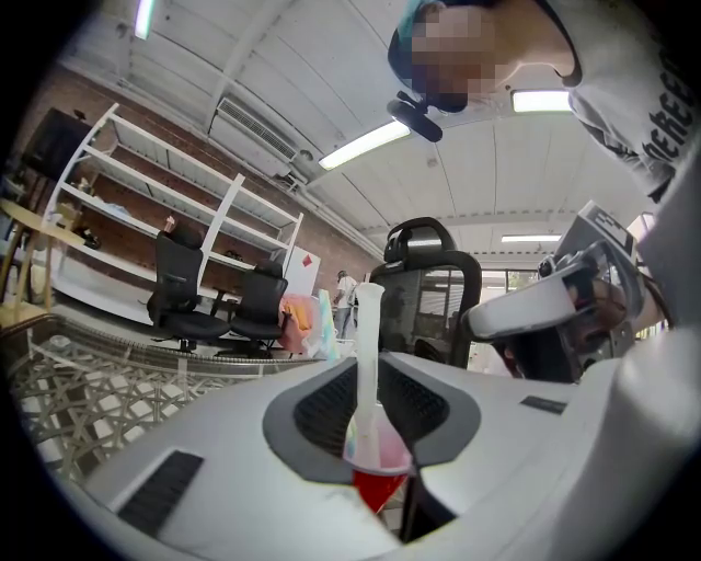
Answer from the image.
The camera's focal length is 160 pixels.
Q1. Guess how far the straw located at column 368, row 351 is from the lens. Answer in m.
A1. I'd say 0.104 meters.

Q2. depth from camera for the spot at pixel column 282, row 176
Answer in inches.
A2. 83.9 inches.

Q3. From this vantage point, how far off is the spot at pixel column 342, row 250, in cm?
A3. The camera is 370.4 centimeters from the spot at pixel column 342, row 250.

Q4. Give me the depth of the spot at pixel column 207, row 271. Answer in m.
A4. Its depth is about 1.449 meters.

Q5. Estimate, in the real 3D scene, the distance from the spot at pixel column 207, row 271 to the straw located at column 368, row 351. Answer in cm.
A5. ~215.2 centimeters

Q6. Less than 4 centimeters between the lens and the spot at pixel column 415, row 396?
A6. no

